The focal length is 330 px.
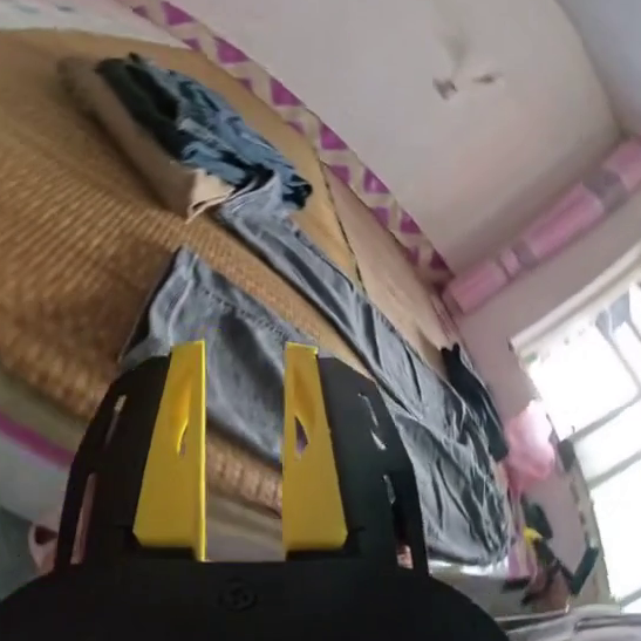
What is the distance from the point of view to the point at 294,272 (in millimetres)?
676

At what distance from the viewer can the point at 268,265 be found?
60.0 centimetres

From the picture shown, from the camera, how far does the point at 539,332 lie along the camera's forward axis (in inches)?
103.52

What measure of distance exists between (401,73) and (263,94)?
1073 millimetres

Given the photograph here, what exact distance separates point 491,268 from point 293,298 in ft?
9.49

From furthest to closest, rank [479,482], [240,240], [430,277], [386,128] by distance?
1. [430,277]
2. [386,128]
3. [479,482]
4. [240,240]

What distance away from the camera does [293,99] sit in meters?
2.23

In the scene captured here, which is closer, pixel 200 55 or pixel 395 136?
pixel 200 55

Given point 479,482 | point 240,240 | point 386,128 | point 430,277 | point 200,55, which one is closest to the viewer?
point 240,240

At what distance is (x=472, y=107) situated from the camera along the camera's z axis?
2328mm

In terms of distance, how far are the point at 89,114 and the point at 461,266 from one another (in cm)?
349.0

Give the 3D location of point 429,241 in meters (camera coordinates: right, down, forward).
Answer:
(1.086, -0.767, 3.185)

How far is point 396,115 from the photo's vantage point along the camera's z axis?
94.36 inches

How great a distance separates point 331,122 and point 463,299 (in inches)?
77.12

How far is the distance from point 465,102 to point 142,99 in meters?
2.81

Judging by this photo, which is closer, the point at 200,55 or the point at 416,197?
the point at 200,55

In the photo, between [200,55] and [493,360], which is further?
[493,360]

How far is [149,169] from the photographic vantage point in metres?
0.42

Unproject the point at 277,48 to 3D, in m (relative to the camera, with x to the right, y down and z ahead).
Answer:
(-0.203, -2.000, 1.970)

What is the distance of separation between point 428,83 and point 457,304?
6.564 ft

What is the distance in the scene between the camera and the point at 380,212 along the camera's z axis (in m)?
2.96

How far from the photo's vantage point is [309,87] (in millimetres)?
2203

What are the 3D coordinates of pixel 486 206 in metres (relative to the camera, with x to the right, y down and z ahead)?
(1.613, -1.072, 2.923)
